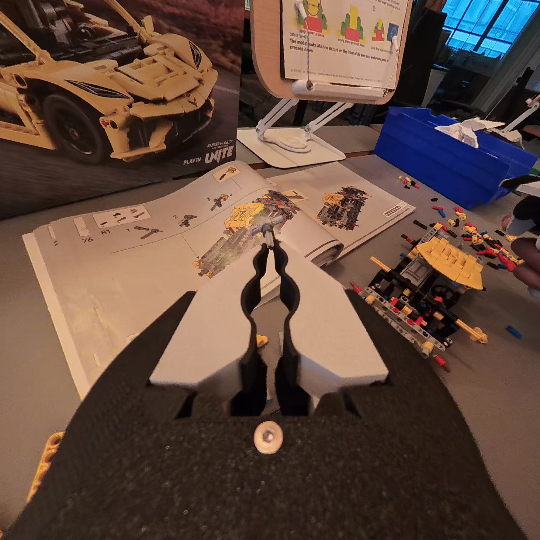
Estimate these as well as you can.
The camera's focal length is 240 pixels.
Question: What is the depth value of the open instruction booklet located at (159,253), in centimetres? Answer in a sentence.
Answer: The open instruction booklet located at (159,253) is at a depth of 25.9 cm.

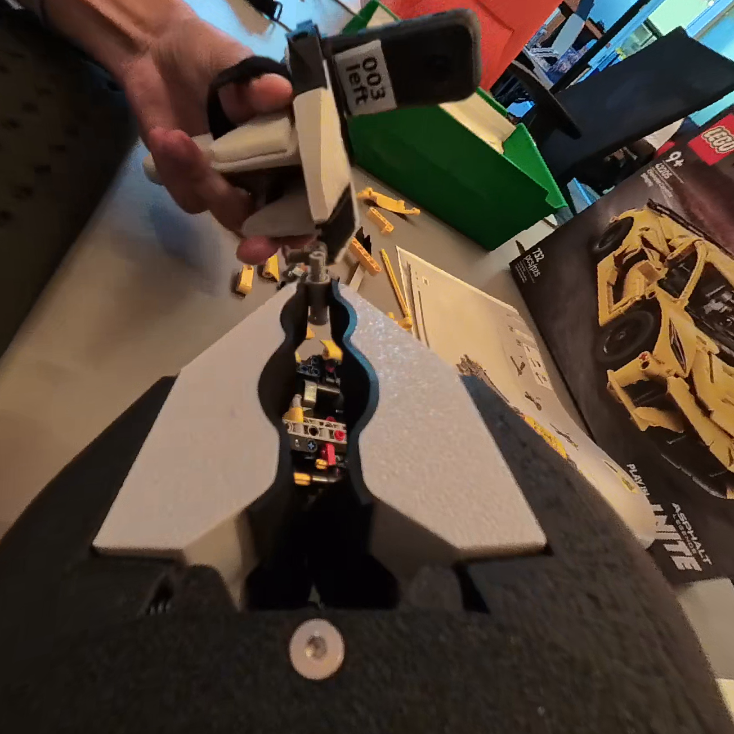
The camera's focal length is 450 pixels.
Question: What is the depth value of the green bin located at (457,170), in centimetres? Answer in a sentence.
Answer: The green bin located at (457,170) is at a depth of 50.2 cm.

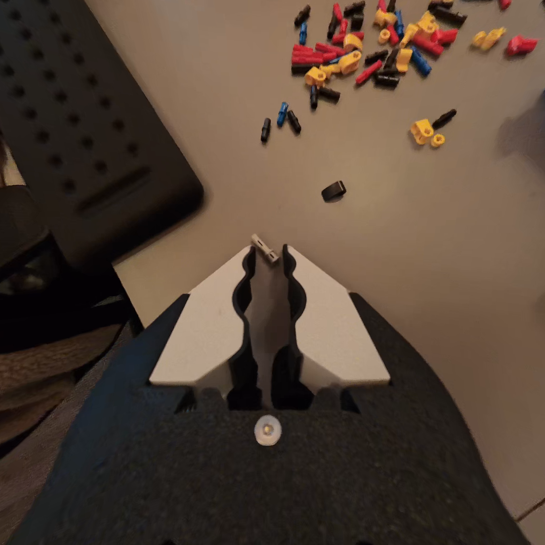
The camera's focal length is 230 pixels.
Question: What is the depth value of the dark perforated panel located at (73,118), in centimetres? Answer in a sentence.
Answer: The dark perforated panel located at (73,118) is at a depth of 15.6 cm.

